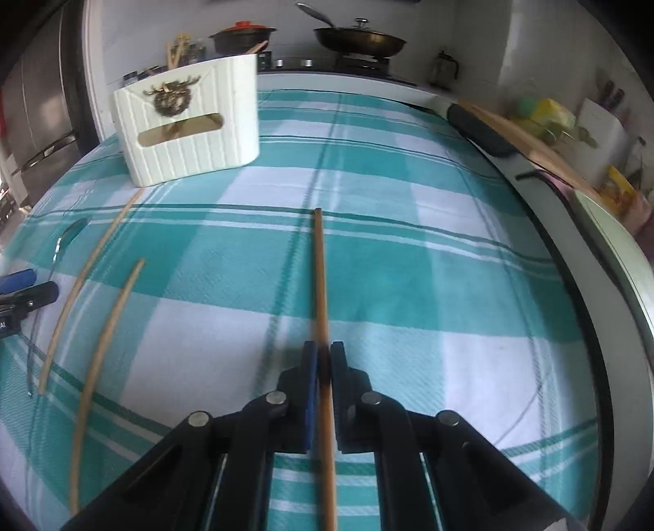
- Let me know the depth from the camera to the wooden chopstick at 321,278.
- ~15.6 cm
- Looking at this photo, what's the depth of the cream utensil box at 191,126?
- ~18.8 cm
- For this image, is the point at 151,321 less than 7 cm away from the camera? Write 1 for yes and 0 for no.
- 0
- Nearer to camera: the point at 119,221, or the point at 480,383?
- the point at 480,383
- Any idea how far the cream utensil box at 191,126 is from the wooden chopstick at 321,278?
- ~20.0 cm
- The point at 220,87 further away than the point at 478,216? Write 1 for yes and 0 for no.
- 0
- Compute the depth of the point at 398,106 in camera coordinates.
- ~48.4 cm
